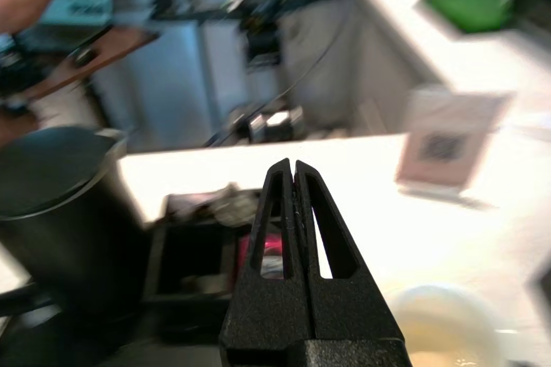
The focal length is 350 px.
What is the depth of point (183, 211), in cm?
40.2
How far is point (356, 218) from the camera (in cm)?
47.0
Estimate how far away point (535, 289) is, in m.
0.376
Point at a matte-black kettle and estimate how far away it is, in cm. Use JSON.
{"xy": [44, 197], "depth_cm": 28.5}
